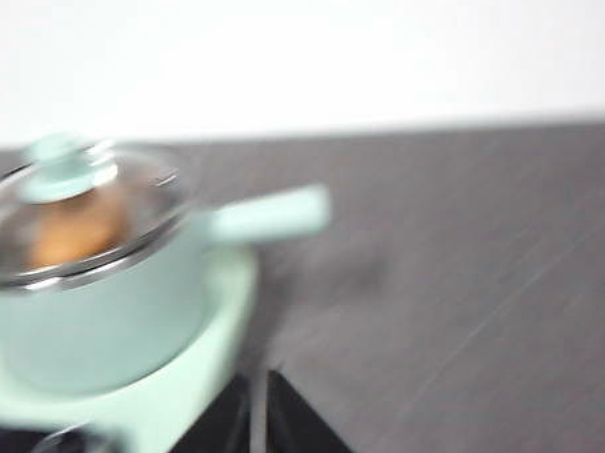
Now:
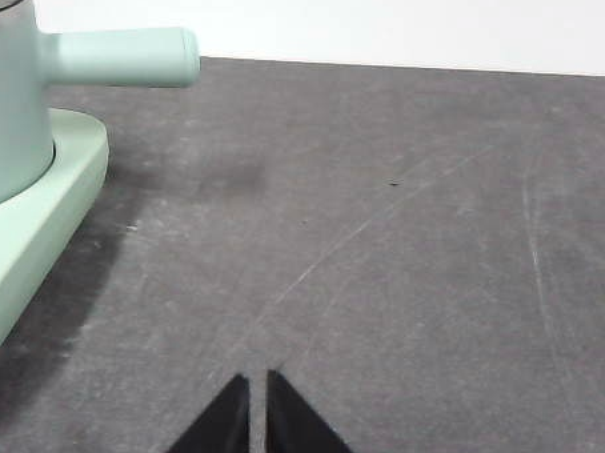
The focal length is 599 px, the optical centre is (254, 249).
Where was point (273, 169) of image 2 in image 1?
[394, 264]
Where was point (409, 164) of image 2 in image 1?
[524, 248]
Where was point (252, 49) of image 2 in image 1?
[365, 122]
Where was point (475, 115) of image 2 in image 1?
[590, 179]
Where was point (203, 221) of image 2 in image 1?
[337, 328]
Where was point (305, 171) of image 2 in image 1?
[424, 264]
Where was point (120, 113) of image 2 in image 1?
hidden
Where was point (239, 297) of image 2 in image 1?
[374, 408]
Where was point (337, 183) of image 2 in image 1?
[454, 276]
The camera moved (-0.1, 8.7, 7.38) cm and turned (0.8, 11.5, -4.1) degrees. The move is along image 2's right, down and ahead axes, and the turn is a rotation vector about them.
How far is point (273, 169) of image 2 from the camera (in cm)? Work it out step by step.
Same point in image 1: (394, 264)
Lens distortion: small
Corrected for the turn = (394, 264) rotated by (-0.8, -11.5, 4.1) degrees = (270, 277)
Disparity in y = 277 - 169 = 108 px
Pixels from centre = 277 - 249 = 28 px
Depth = (focal length * move down - pixels from centre * move ahead) / disparity = (599 * 8.7 - 28 * 7.38) / 108 = (5211.3 - 206.64) / 108 = 5004.66 / 108 = 46.3 cm
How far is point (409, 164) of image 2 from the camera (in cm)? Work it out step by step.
Same point in image 1: (524, 248)
Lens distortion: small
Corrected for the turn = (524, 248) rotated by (-0.8, -11.5, 4.1) degrees = (389, 270)
Disparity in y = 270 - 164 = 106 px
Pixels from centre = 270 - 249 = 21 px
Depth = (focal length * move down - pixels from centre * move ahead) / disparity = (599 * 8.7 - 21 * 7.38) / 106 = (5211.3 - 154.98) / 106 = 5056.32 / 106 = 47.7 cm
